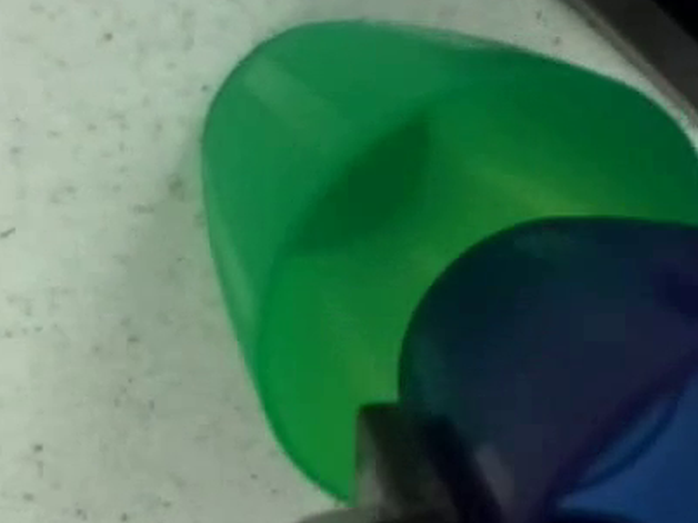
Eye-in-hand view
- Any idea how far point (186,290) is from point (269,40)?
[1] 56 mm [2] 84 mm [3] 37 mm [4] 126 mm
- 1
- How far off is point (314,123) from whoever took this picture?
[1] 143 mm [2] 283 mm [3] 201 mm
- 3
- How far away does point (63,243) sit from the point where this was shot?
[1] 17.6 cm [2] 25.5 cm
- 2
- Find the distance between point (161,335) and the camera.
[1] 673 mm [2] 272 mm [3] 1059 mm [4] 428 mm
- 2
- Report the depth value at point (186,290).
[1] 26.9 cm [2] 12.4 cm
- 1
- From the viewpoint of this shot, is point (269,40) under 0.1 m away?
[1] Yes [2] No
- 2
